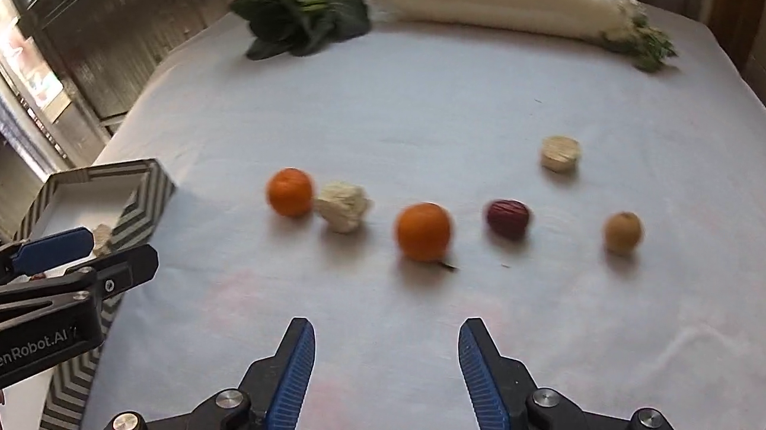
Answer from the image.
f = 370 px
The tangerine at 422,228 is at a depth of 18.8 cm.
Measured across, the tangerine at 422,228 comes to 2.9 cm.
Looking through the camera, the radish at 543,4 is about 29.2 cm away.
